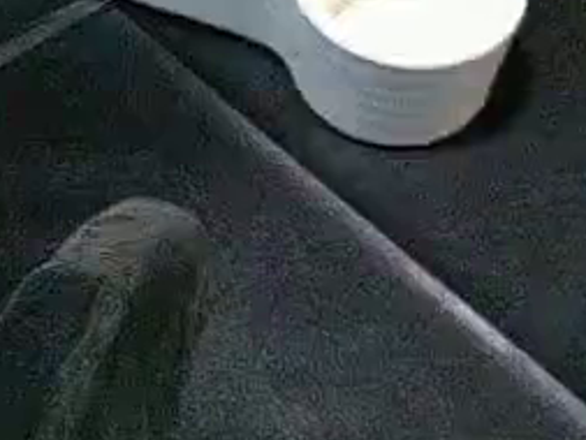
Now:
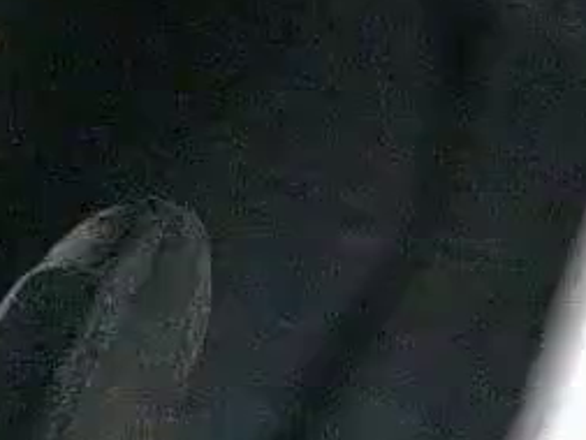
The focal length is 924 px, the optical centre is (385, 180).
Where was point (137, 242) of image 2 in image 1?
on the gripper
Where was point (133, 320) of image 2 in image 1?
on the gripper
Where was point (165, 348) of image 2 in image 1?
on the gripper
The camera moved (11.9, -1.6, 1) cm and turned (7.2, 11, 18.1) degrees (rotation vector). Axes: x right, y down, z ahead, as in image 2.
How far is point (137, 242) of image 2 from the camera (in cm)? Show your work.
Match in image 1: it moves with the camera, so can't triangulate
Estimated depth ≈ 8.8 cm
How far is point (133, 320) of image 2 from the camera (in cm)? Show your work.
Match in image 1: it moves with the camera, so can't triangulate
Estimated depth ≈ 8.1 cm
